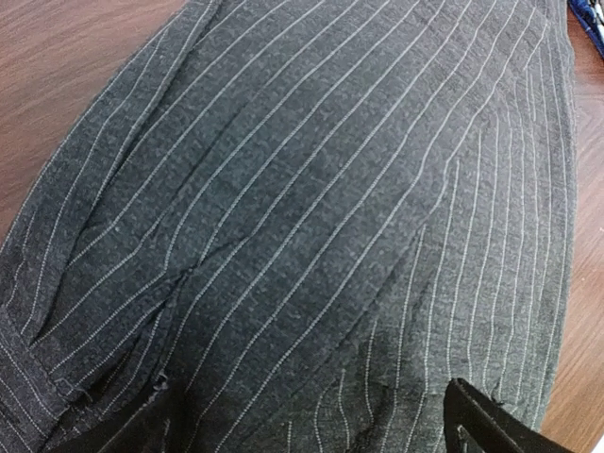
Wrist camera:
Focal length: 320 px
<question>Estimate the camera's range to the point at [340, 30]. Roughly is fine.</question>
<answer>134 millimeters</answer>
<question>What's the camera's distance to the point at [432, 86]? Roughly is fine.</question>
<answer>139 millimeters</answer>
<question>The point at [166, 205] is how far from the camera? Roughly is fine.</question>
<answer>108 millimeters</answer>
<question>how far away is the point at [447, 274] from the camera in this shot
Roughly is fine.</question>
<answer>126 millimeters</answer>
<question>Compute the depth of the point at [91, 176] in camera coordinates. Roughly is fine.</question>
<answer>101 millimeters</answer>
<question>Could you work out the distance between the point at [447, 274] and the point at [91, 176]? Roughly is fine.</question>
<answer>150 millimeters</answer>
